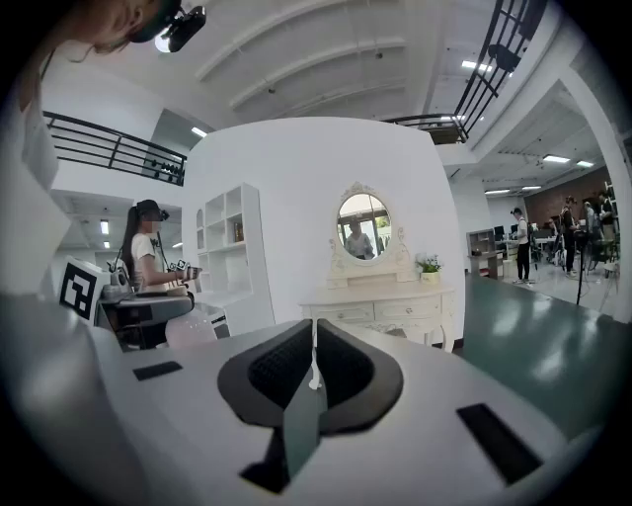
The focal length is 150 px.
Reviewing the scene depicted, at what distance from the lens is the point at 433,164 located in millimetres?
1036

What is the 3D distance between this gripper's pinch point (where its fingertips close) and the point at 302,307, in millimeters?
921

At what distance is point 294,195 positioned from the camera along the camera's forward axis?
1453 mm

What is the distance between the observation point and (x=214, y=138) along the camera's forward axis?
79.56 inches

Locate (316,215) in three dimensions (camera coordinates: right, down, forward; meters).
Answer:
(-0.009, -0.317, 1.373)

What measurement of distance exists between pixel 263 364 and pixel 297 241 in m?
1.402

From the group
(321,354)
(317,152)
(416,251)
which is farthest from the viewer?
(317,152)

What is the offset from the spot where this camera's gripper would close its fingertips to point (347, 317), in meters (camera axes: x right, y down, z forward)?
(0.192, 0.371, 0.772)

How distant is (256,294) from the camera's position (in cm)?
139.1

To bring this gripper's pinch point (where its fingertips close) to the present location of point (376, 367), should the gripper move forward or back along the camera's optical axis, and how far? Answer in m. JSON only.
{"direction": "back", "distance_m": 0.052}

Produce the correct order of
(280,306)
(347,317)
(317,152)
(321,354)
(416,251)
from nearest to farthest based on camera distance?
(321,354), (347,317), (416,251), (317,152), (280,306)

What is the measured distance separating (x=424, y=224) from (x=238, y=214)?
1730 millimetres

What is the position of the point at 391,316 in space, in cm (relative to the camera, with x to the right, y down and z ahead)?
(43.8, 39.6, 79.1)

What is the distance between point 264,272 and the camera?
1.547 m

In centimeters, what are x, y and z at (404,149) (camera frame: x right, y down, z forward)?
(79.5, -91.7, 110.6)

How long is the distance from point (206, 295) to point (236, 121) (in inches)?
168.82

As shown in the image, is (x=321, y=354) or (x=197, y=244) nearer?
(x=321, y=354)

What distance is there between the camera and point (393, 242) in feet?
3.746

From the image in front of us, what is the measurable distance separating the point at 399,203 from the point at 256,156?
1744 mm

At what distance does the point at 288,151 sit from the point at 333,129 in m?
0.535

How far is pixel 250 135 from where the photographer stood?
5.593ft

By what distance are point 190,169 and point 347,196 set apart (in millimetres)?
3255

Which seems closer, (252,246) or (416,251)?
(416,251)

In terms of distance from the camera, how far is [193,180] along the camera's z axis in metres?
2.201

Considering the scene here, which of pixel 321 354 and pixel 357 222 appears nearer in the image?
pixel 321 354

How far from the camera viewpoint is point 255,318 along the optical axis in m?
1.319

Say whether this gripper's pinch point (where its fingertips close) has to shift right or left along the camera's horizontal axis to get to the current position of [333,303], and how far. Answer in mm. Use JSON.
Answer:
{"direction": "right", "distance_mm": 104}
